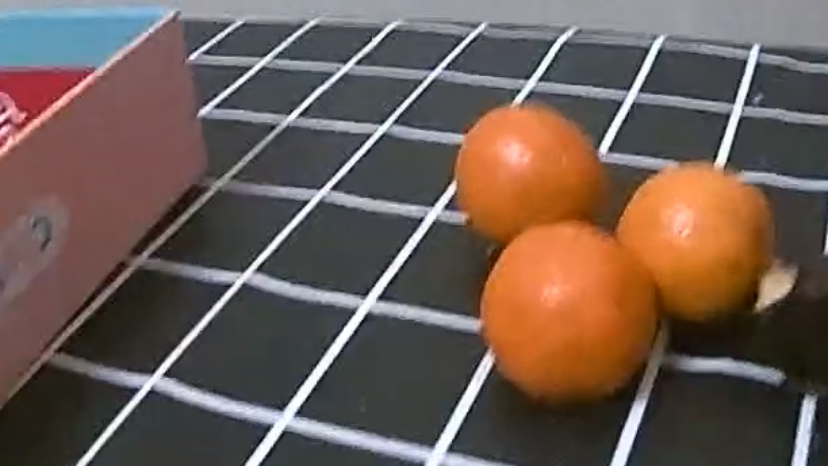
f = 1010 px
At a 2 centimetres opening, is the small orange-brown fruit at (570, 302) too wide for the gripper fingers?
yep

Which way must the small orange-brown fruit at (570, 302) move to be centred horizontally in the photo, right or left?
left

